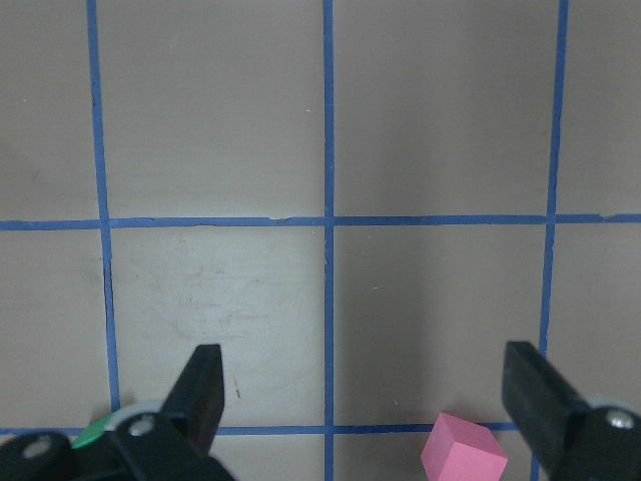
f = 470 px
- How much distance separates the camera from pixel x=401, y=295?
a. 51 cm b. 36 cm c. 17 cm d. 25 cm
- a.
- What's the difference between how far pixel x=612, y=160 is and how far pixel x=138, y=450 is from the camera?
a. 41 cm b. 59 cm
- a.
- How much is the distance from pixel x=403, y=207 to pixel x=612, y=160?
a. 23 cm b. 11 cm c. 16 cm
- a.
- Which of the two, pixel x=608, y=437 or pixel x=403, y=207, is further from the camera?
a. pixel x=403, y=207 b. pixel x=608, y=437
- a.
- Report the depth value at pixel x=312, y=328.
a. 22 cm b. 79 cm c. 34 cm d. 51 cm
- d.
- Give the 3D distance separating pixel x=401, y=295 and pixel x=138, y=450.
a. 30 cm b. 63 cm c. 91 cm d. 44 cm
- d.
